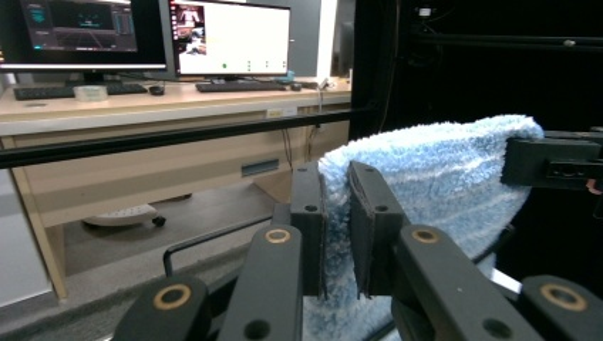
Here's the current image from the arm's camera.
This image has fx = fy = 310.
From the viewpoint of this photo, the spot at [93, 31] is 1.297 meters away.
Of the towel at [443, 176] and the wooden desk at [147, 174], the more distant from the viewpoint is the wooden desk.
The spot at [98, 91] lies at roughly 1.133 meters from the camera.
